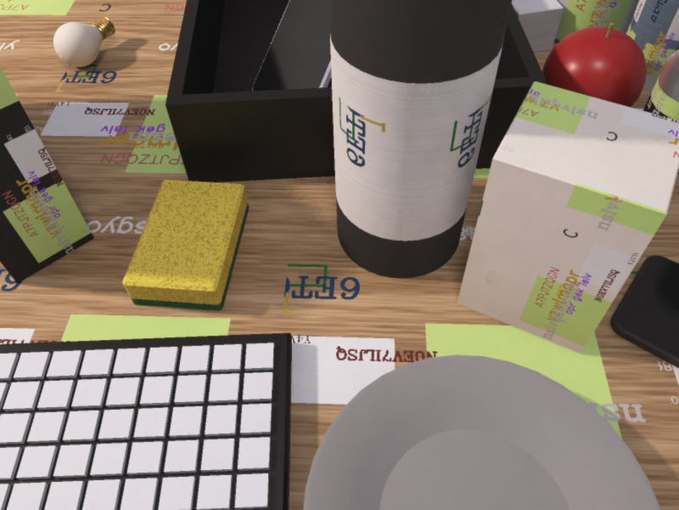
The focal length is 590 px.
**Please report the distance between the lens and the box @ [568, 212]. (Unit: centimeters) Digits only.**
28.5

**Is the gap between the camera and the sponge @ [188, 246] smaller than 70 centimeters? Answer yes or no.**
Yes.

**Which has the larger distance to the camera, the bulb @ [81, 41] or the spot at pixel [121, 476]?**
bulb @ [81, 41]

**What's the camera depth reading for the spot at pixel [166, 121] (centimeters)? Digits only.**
50.3

